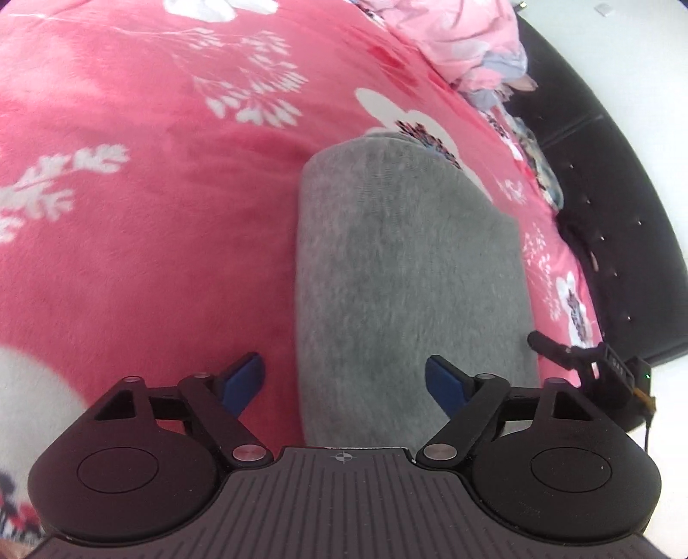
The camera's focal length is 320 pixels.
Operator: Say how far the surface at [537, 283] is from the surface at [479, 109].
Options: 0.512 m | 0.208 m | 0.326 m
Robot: 0.512 m
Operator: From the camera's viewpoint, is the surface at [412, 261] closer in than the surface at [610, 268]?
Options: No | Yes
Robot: Yes
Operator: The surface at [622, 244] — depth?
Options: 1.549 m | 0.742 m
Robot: 0.742 m
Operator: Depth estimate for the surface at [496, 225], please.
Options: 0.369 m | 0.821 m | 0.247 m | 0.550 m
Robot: 0.247 m
